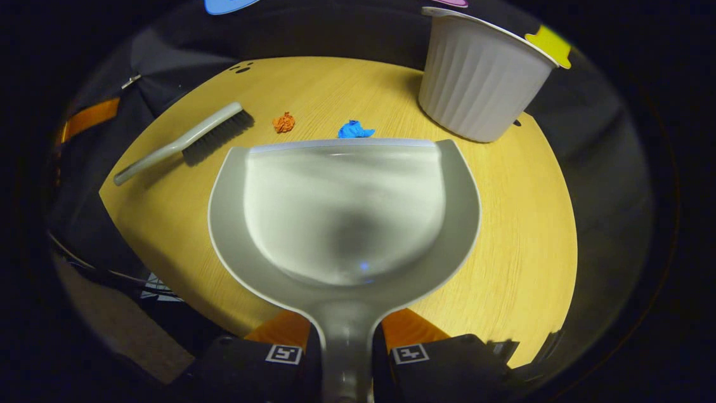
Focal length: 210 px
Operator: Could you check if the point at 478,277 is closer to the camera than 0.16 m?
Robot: No
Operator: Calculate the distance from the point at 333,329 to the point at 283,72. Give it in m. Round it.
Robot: 0.61 m
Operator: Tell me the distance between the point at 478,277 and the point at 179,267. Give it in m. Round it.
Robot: 0.39 m
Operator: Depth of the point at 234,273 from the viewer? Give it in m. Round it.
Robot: 0.10 m
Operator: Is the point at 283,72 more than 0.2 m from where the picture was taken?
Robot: Yes
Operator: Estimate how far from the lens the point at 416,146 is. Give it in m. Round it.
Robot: 0.17 m
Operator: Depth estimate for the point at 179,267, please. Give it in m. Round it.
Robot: 0.18 m
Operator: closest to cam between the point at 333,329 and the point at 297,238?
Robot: The point at 333,329
